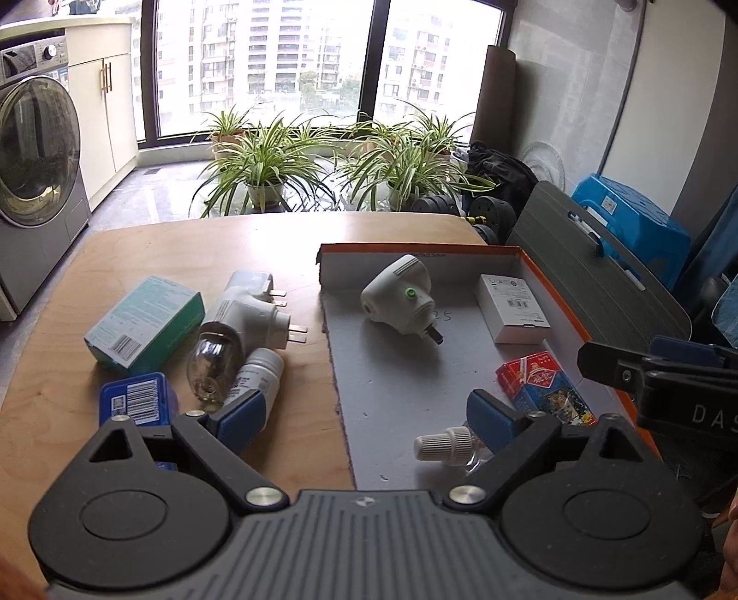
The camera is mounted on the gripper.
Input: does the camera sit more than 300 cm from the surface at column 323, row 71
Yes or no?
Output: No
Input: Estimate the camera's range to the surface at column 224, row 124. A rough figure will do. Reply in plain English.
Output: It's roughly 129 cm from the lens.
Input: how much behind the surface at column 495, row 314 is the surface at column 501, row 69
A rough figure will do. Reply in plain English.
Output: It's 94 cm deeper.
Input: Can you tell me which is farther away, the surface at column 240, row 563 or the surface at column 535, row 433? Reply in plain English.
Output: The surface at column 535, row 433, it's more distant.
